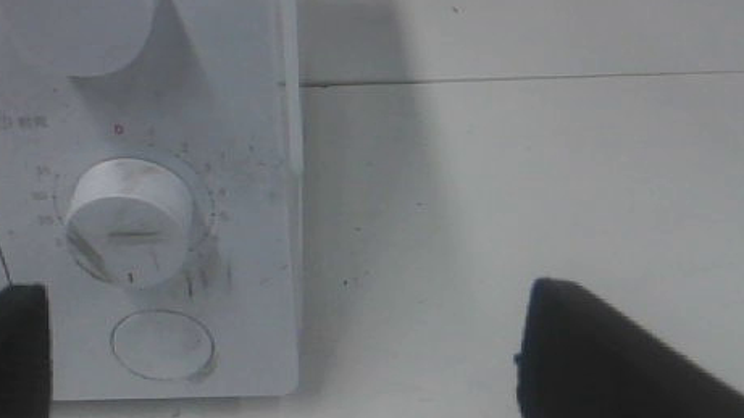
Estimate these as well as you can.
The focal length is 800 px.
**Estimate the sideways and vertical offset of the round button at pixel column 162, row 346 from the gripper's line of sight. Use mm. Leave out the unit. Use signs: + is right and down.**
-40, +98

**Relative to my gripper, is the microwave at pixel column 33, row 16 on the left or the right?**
left

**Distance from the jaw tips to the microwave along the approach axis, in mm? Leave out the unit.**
91

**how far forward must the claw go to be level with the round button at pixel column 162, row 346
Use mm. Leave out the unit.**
136

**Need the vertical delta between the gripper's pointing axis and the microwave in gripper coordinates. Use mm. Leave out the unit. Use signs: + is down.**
-28

